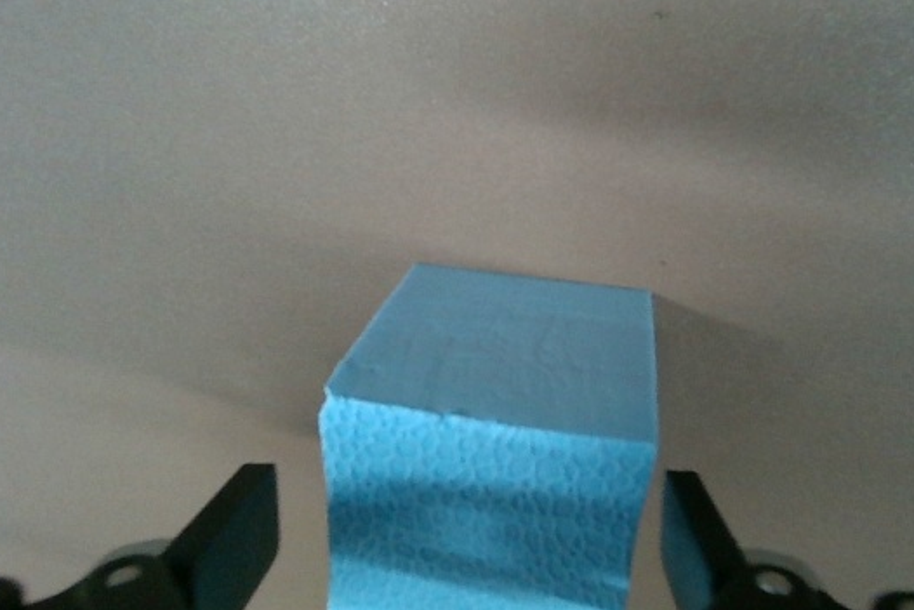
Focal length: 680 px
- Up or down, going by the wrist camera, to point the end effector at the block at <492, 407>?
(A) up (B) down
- A
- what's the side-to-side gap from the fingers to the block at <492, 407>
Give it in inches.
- 0.3 in right
